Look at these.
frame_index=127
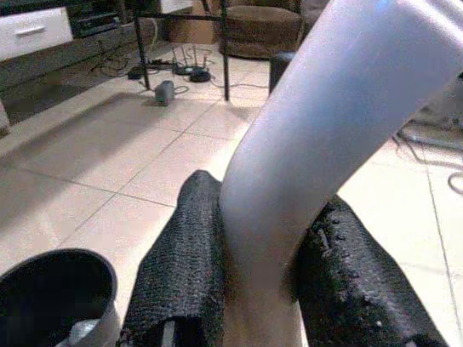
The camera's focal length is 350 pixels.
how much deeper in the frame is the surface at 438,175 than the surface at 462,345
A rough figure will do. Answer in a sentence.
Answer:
Compared with the surface at 462,345, the surface at 438,175 is farther from the lens by 46 cm.
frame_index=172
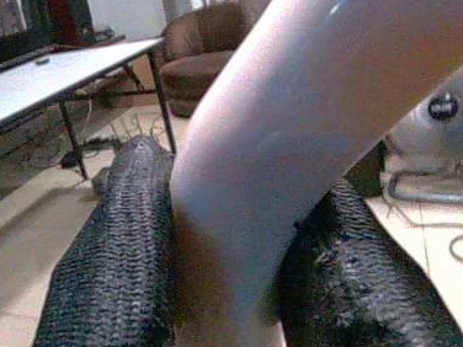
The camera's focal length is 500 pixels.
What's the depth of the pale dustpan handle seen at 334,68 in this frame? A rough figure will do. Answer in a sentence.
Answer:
Seen from the camera, the pale dustpan handle seen at 334,68 lies at a depth of 6 cm.
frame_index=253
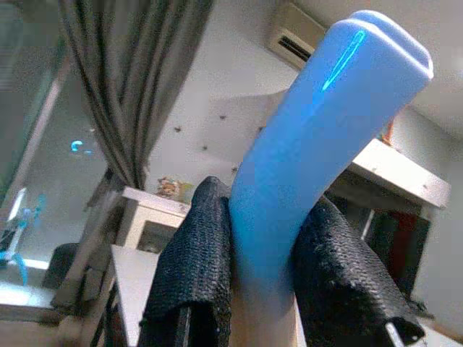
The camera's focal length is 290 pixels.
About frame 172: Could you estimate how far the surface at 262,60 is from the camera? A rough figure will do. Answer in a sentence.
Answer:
The distance between the lens and the surface at 262,60 is 6 cm.
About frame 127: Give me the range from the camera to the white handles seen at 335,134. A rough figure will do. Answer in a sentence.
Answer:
The white handles seen at 335,134 lie at roughly 6 cm from the camera.
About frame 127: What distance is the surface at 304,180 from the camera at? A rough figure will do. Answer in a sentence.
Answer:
In camera coordinates, the surface at 304,180 has a depth of 6 cm.
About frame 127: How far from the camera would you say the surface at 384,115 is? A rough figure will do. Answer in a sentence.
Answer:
The image puts the surface at 384,115 at a depth of 6 cm.
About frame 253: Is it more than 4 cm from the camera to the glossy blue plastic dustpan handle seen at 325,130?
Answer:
yes
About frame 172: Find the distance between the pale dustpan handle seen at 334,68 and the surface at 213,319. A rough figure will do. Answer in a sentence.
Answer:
Between the pale dustpan handle seen at 334,68 and the surface at 213,319, the distance is 4 cm.
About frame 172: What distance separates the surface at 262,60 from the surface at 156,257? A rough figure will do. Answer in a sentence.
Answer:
The segment joining the surface at 262,60 and the surface at 156,257 has a length of 3 cm.
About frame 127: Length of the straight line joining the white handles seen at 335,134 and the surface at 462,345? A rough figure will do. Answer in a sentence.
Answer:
The direct distance between the white handles seen at 335,134 and the surface at 462,345 works out to 90 cm.
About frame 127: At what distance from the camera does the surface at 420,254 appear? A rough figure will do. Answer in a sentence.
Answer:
The distance from the camera to the surface at 420,254 is 92 cm.
